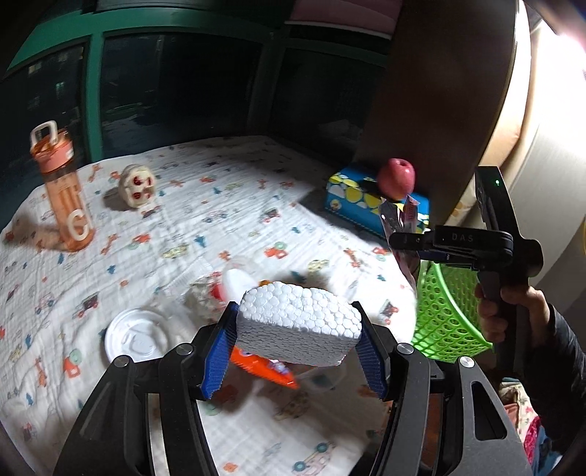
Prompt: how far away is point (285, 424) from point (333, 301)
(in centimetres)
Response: 18.7cm.

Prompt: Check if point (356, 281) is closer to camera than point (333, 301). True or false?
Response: False.

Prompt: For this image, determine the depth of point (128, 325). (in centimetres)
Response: 22.0cm.

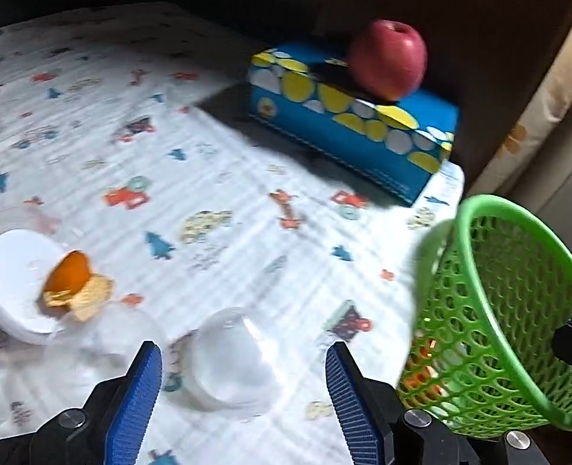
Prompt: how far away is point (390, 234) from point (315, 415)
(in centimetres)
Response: 19.1cm.

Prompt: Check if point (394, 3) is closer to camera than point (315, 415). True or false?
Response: False.

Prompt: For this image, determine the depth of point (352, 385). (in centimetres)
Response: 9.4cm.

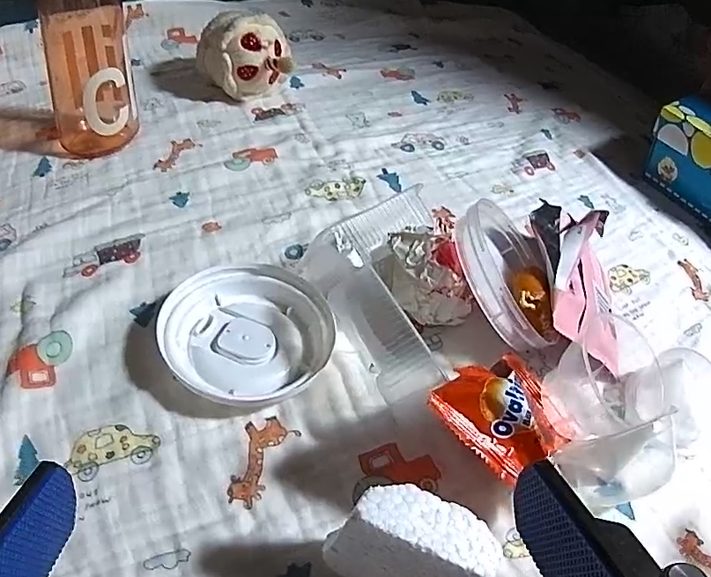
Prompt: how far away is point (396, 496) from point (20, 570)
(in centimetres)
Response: 13.3cm.

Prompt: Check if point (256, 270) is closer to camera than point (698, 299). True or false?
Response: True.

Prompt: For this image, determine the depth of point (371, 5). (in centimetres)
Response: 72.6cm.

